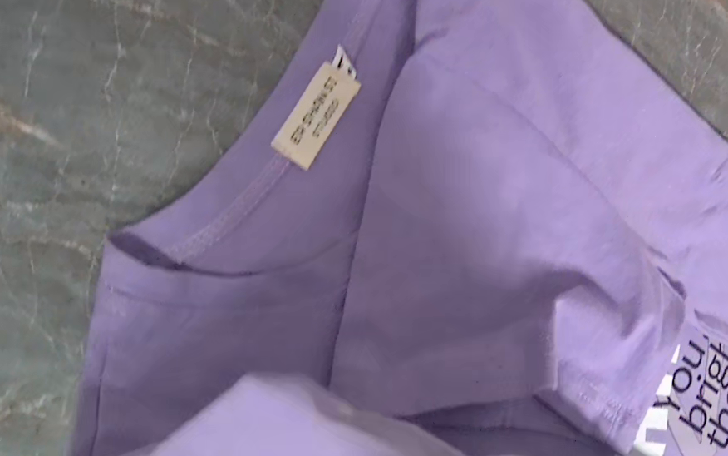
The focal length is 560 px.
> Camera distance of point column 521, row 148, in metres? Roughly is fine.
0.24
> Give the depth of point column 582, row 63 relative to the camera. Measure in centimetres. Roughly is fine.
26
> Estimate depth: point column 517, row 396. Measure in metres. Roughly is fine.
0.23
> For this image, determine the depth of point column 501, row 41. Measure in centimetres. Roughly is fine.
25
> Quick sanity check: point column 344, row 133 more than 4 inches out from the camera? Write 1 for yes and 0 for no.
1
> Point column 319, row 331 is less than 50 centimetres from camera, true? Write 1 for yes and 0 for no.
1
